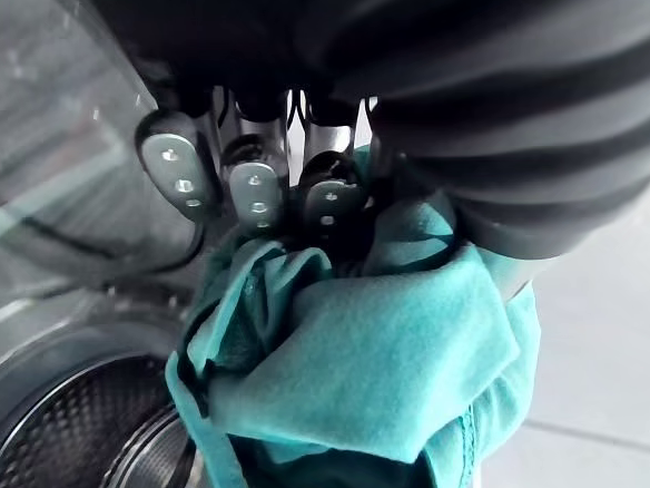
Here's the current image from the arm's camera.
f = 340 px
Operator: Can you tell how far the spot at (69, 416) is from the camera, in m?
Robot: 0.428 m.
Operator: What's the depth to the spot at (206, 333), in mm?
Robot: 78 mm.
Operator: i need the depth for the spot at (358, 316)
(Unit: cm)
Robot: 7.2 cm.
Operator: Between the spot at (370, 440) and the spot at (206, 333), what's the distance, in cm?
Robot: 4.2 cm.
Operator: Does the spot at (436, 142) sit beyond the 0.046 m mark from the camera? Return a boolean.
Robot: True
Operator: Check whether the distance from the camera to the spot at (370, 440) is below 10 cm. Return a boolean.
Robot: True
